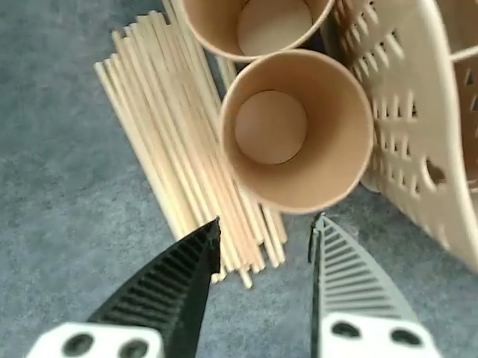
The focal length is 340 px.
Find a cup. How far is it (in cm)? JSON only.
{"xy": [297, 121], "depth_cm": 24.3}
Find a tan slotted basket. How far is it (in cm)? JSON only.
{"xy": [411, 50], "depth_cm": 10.1}
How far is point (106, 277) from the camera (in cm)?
28.2
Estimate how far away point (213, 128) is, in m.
0.25
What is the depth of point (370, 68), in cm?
15.1
